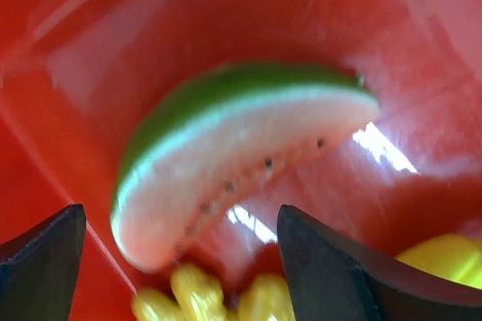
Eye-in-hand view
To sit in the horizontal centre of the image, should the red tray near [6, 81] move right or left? Right
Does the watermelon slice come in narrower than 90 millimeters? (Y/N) Y
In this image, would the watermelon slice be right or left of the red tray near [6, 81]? Right
